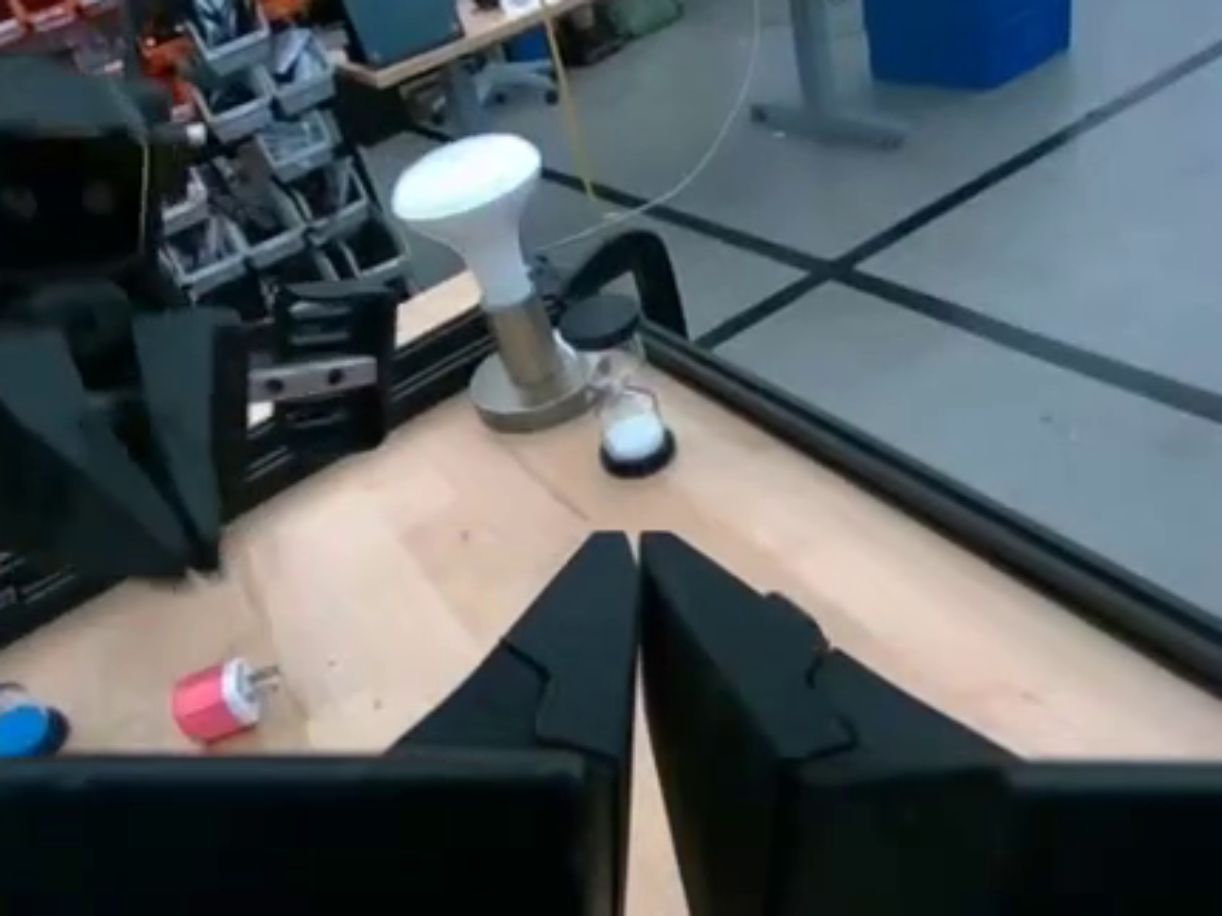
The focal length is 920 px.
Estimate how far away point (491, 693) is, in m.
0.067
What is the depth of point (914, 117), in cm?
283.8
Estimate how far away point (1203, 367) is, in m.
1.596
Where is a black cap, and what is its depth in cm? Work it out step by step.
Pixel: (602, 319)
Edge pixels: (562, 323), (639, 323)
Apparent size = 639 - 562 = 77 px
Real size ≈ 4.4 cm
Depth = focal length * real size / apparent size = 920 * 4.4 / 77 = 52.6 cm
